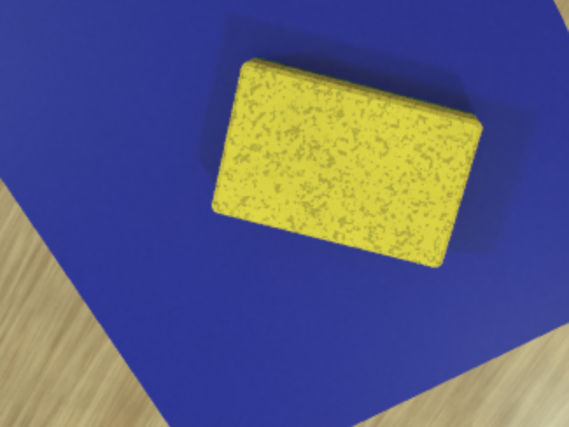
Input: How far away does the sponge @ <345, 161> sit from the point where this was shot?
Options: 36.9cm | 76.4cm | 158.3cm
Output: 36.9cm
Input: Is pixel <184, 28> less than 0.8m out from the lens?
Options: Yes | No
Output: Yes
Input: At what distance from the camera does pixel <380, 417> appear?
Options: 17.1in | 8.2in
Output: 17.1in
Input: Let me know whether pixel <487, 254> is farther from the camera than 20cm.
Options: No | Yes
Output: Yes
